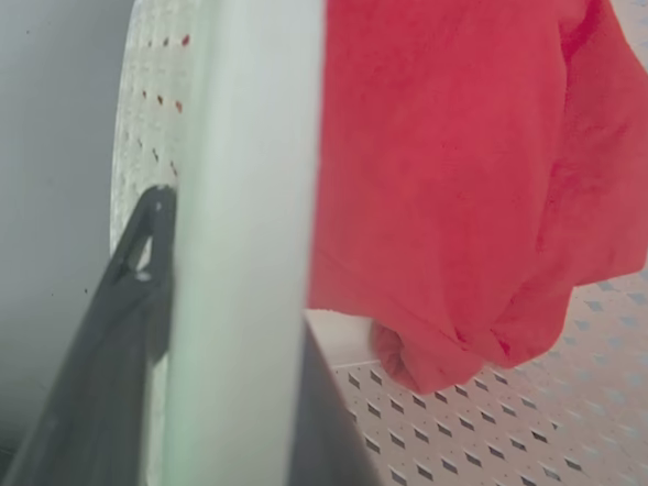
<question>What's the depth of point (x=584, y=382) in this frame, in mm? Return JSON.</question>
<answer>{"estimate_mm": 309}</answer>
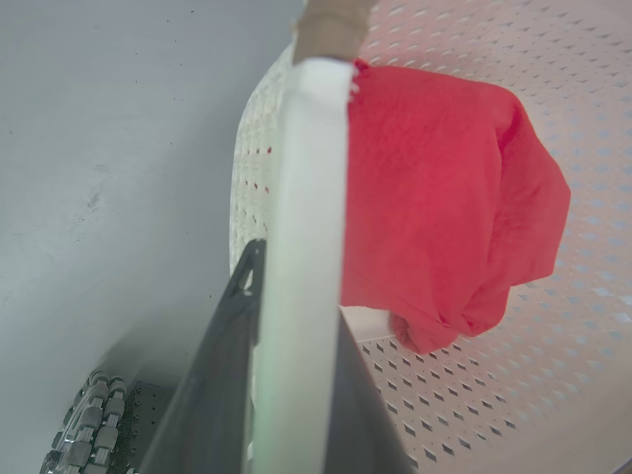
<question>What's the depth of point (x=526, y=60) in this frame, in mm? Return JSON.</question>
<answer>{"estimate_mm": 205}</answer>
